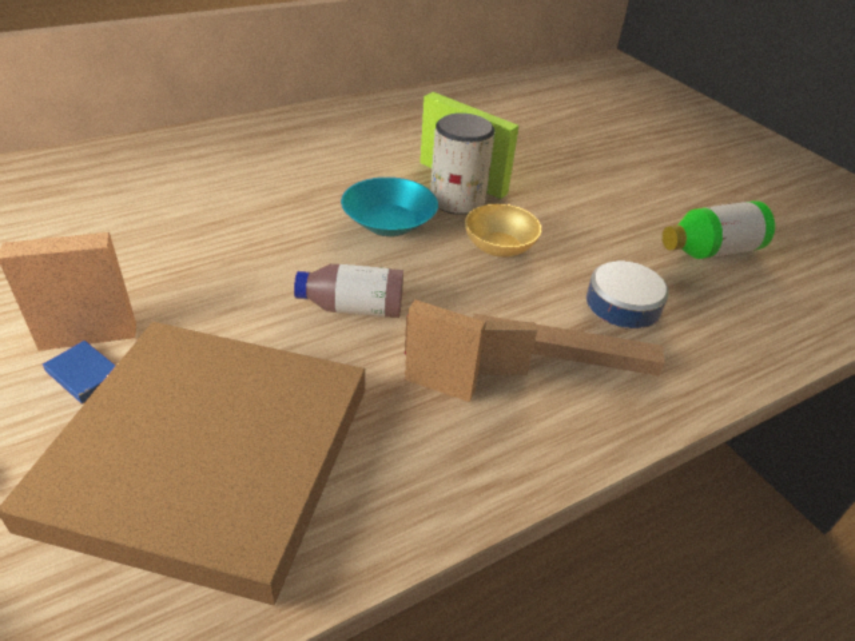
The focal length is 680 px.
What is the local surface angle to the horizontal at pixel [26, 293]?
Roughly 90 deg
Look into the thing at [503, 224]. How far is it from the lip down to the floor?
Roughly 0.029 m
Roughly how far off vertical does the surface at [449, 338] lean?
Roughly 0 deg
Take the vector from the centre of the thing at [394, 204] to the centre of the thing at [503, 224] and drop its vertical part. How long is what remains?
Roughly 0.144 m
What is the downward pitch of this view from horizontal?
Roughly 42 deg
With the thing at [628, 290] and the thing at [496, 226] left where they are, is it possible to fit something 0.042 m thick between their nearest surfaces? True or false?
True
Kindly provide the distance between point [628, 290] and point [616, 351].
Roughly 0.086 m
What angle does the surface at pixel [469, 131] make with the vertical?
Roughly 88 deg
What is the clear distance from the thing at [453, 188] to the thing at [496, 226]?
Roughly 0.028 m
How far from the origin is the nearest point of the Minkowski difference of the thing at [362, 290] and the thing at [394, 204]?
Roughly 0.083 m
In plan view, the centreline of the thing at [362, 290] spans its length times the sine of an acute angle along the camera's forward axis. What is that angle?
Roughly 4 deg
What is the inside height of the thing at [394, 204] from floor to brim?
Roughly 0.025 m
